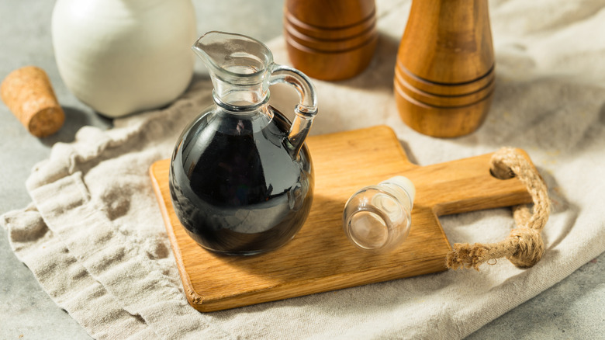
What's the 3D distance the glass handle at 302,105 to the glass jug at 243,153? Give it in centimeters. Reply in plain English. Straight-line distance, the glass handle at 302,105 to the glass jug at 243,153: 4.8 centimeters.
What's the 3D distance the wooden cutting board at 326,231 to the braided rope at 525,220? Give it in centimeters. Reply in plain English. Straight-line distance, the wooden cutting board at 326,231 to the braided rope at 525,220: 15.2 centimeters.
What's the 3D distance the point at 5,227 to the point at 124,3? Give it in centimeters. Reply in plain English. Straight-line distance, the point at 5,227 to the point at 124,3: 19.9 centimeters.
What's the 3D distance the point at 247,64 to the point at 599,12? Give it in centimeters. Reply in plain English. Straight-line distance, the point at 247,64 to the point at 599,12: 44.0 centimeters.
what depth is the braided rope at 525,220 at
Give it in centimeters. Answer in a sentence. The range from the camera to the braided rope at 525,220 is 71.5 centimeters.
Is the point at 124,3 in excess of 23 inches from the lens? Yes.
